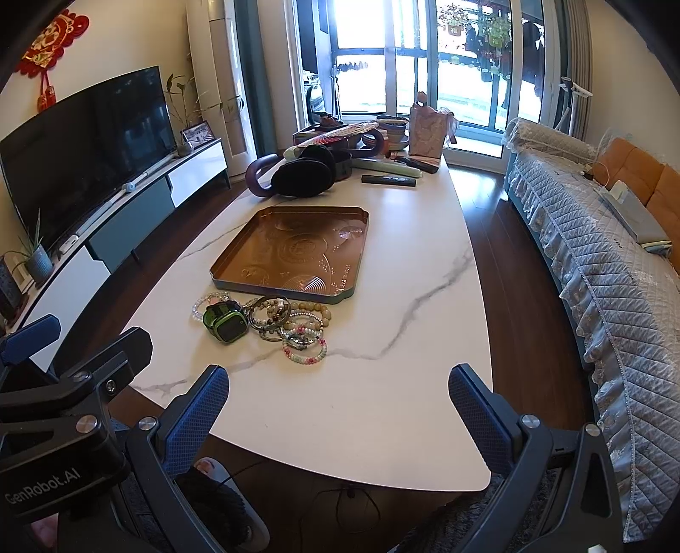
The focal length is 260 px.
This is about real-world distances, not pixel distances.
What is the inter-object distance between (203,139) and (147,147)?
1.434ft

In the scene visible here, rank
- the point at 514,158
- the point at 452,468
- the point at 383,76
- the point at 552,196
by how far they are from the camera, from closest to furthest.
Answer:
the point at 452,468 < the point at 552,196 < the point at 514,158 < the point at 383,76

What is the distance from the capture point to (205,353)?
32.3 centimetres

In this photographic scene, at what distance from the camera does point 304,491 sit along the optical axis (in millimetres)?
492

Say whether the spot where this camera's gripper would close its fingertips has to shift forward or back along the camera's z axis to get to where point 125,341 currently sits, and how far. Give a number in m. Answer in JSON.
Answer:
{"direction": "back", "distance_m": 0.050}

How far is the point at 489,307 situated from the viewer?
0.850 m

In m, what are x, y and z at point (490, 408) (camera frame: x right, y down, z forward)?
(0.052, 0.041, 0.072)

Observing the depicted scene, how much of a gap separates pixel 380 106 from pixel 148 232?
10.730 feet

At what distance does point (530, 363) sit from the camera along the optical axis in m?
0.673

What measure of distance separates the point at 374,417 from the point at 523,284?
100.9cm

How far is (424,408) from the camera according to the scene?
0.259 m

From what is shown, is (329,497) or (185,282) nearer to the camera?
(185,282)

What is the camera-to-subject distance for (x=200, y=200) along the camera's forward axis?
1.625 m

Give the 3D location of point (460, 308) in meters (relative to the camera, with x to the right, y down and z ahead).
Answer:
(0.177, 0.027, 0.352)

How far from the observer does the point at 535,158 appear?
0.959m

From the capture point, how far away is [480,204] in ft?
4.598

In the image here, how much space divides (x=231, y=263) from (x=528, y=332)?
958 mm

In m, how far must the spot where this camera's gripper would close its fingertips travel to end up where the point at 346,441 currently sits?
0.166

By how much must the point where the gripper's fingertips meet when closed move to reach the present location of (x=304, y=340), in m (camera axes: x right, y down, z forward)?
(-0.044, 0.028, 0.199)

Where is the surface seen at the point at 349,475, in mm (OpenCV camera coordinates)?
(12, 186, 214)

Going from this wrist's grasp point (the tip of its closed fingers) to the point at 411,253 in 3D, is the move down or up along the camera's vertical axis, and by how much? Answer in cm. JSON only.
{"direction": "up", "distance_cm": 10.0}

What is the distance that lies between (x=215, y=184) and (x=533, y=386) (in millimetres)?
2217

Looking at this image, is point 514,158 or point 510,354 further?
point 514,158

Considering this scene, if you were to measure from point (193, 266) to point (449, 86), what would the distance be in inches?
124.29

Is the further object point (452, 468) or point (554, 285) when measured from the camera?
point (554, 285)

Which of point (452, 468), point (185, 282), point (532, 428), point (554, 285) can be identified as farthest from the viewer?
point (554, 285)

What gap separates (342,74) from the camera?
8.725 feet
